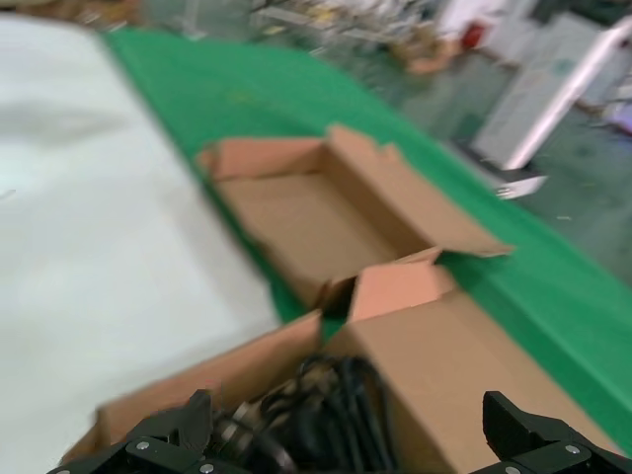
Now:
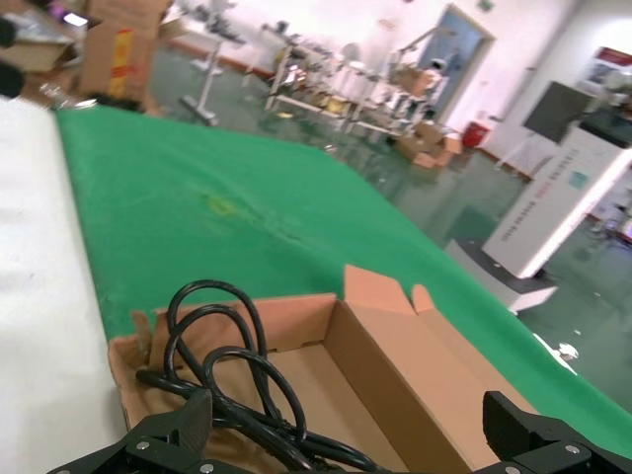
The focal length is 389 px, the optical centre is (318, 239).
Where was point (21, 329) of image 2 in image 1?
[141, 160]
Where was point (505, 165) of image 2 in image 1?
[508, 63]
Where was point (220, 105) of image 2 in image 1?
[209, 24]
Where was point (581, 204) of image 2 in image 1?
[566, 91]
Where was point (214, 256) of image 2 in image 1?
[240, 126]
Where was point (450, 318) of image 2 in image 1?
[413, 166]
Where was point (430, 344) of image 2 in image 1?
[393, 175]
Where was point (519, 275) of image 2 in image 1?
[509, 165]
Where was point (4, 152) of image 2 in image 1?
[82, 66]
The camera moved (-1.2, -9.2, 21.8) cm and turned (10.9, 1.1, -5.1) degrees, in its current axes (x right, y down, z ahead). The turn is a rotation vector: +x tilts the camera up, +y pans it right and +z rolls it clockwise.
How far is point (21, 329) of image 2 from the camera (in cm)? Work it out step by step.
Match in image 1: (141, 160)
Lens distortion: small
Without the rotation = (141, 160) rotated by (-10.9, -1.1, 5.1) degrees = (141, 219)
Shift in x = 141 - 21 = 120 px
Pixels from centre = 141 - 318 = -177 px
Depth = (focal length * move right - pixels from centre * move ahead) / shift = (389 * (-1.2) - (-177) * 21.8) / 120 = (-466.8 - (-3858.6)) / 120 = 3391.8 / 120 = 28.3 cm
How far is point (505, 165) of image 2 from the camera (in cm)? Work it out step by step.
Match in image 1: (508, 63)
Lens distortion: small
Without the rotation = (508, 63) rotated by (-10.9, -1.1, 5.1) degrees = (499, 163)
Shift in x = 499 - 505 = -6 px, too small to triangulate
Estimated depth ~ 605.9 cm
